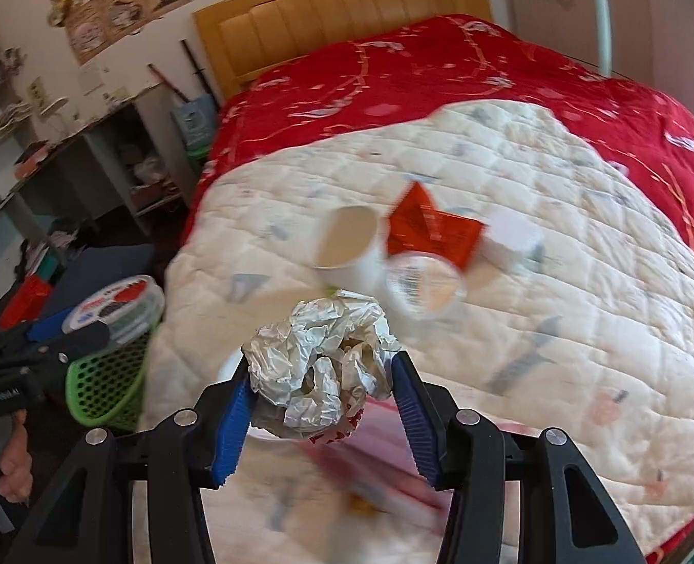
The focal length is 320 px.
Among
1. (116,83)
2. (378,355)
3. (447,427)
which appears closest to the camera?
(447,427)

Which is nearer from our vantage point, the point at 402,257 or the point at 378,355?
the point at 378,355

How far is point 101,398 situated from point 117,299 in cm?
47.5

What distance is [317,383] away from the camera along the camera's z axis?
0.363 ft

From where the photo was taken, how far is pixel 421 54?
1.15 meters

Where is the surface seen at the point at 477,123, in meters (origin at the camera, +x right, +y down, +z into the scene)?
(0.259, -0.305, 0.521)

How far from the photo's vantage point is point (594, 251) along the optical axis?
0.918 ft

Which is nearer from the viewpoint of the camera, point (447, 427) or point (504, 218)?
point (447, 427)

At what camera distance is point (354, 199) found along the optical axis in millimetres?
423

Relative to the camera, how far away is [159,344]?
295mm

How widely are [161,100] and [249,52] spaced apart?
564 mm

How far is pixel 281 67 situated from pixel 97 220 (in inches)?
71.59

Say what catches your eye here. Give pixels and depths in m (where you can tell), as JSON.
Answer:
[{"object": "wooden headboard", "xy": [340, 18], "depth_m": 1.279}, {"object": "red wrapper", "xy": [432, 233], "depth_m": 0.290}, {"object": "round lid", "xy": [424, 287], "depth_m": 0.260}, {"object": "green mesh basket", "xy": [107, 379]}, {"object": "white quilt", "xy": [529, 340], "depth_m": 0.218}, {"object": "crumpled paper ball", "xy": [322, 366], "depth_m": 0.113}]

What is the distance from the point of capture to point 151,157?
139.4 cm

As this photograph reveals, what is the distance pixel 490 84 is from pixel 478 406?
98.7 centimetres

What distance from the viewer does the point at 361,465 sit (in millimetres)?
150

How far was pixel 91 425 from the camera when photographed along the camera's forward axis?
1.100ft

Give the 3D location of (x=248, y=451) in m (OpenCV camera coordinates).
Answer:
(-0.070, 0.125, 0.200)
